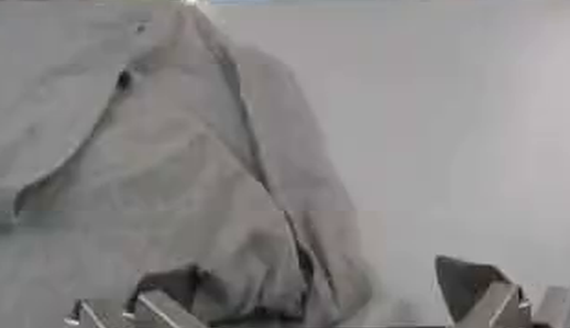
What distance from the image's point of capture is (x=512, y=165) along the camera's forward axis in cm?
30.7

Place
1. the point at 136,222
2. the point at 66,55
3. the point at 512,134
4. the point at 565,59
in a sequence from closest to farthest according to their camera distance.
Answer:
1. the point at 136,222
2. the point at 512,134
3. the point at 66,55
4. the point at 565,59

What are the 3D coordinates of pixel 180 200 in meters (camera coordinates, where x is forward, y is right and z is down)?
(0.268, -0.045, 0.016)

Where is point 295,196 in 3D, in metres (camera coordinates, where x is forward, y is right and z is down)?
(0.276, 0.005, 0.015)

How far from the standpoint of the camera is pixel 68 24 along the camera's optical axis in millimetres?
416

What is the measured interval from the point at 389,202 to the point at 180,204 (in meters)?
0.094

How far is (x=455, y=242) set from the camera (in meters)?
0.257

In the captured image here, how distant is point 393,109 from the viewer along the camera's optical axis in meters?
0.348

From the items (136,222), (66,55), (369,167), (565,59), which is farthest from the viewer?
(565,59)

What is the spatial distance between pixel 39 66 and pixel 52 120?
0.070 meters

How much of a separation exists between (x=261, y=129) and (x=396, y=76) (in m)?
0.111

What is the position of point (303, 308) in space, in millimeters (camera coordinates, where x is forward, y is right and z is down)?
(223, 7, 53)

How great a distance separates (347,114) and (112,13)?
199mm

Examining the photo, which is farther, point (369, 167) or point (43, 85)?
point (43, 85)

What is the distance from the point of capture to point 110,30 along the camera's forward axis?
1.343 ft

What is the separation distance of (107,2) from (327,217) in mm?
277

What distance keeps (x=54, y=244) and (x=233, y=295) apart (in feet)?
0.252

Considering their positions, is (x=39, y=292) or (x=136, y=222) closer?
(x=39, y=292)

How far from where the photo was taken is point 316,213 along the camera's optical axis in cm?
26.7

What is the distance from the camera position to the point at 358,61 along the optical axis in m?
0.396

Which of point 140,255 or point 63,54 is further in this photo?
point 63,54

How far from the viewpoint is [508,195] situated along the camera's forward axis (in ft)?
0.943

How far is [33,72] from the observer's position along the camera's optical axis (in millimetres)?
356
